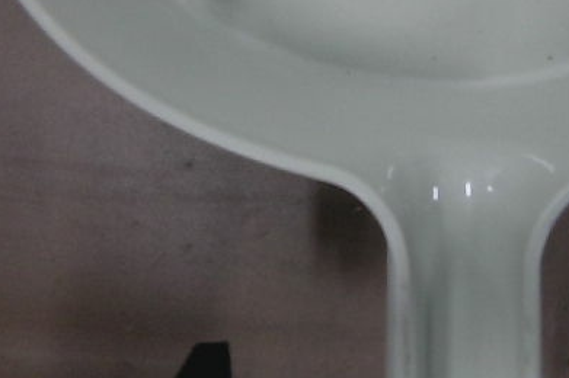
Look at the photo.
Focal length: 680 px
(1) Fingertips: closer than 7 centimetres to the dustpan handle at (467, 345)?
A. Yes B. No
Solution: A
